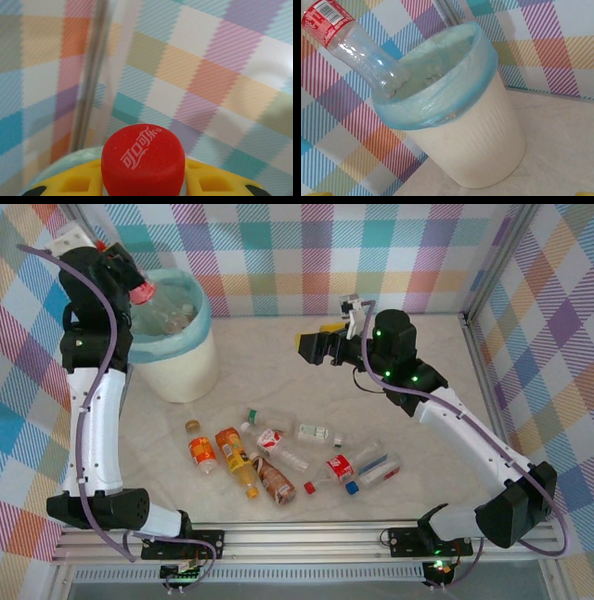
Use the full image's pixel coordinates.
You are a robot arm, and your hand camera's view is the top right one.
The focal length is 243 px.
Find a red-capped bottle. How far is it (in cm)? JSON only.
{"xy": [348, 39], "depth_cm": 34.1}
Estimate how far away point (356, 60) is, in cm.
35.5
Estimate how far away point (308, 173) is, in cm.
63.8
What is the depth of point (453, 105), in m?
0.403
